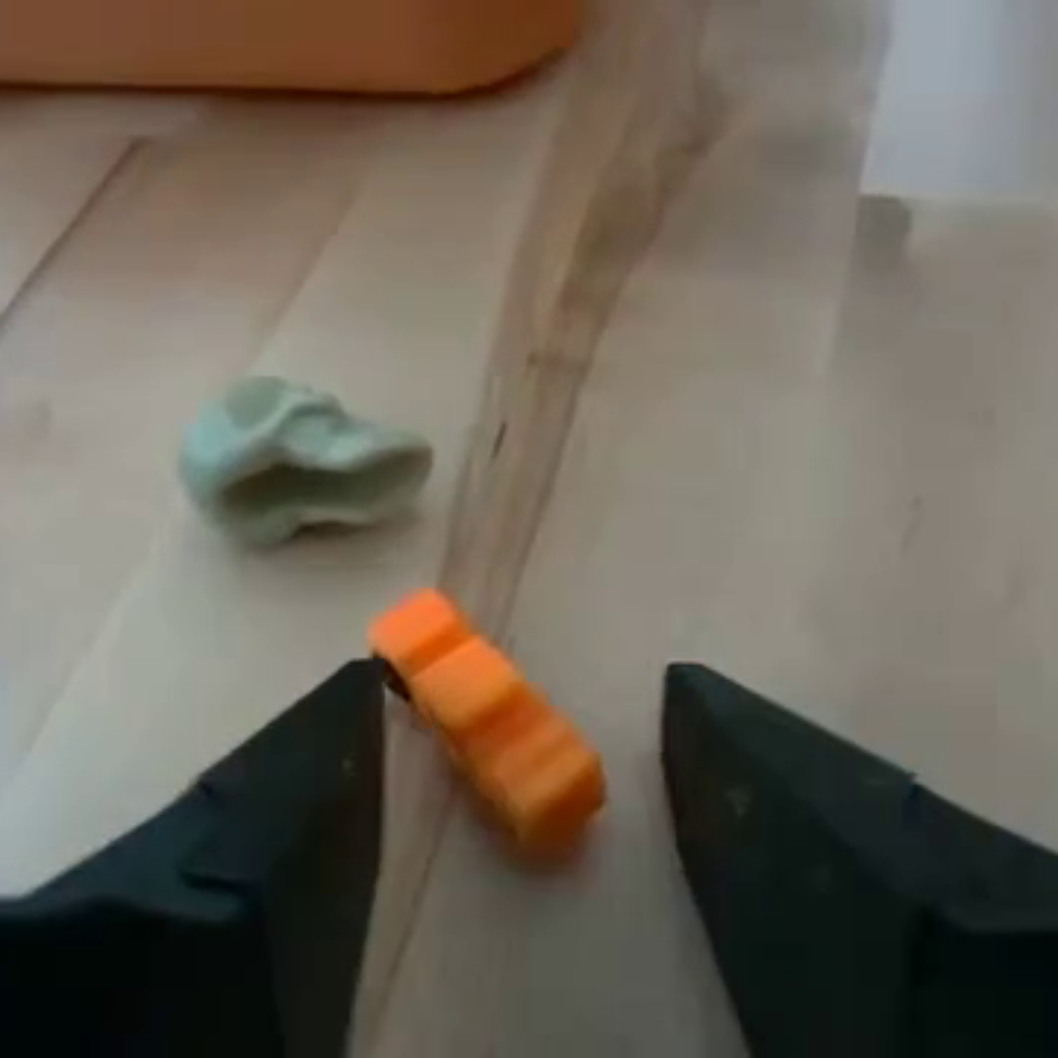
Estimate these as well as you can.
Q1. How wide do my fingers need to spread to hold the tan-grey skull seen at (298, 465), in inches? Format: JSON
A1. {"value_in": 1.1}

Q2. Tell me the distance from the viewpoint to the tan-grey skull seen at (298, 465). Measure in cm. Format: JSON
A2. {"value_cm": 12.5}

